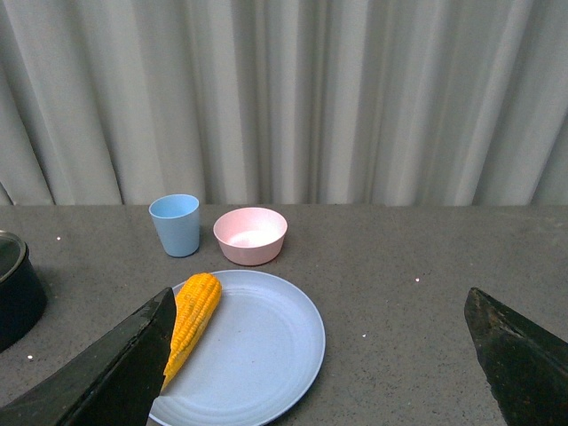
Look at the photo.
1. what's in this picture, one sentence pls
A dark speckled surface with a pale round plate holding a yellow-orange corn-shaped item, plus a blue cup, a pink bowl and a dark pot-like container at the left edge, with grey curtains behind and black gripper fingers in the foreground.
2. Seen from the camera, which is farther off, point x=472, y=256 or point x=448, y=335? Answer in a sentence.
Comparing point x=472, y=256 with point x=448, y=335, the object at greater depth is point x=472, y=256.
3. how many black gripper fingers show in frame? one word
Two
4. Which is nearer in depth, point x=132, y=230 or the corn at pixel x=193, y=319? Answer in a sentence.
Between point x=132, y=230 and the corn at pixel x=193, y=319, the one that comes first in depth is the corn at pixel x=193, y=319.
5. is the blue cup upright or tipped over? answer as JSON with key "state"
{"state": "upright"}
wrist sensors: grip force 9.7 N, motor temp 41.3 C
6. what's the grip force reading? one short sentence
The grip force is 9.7 N.
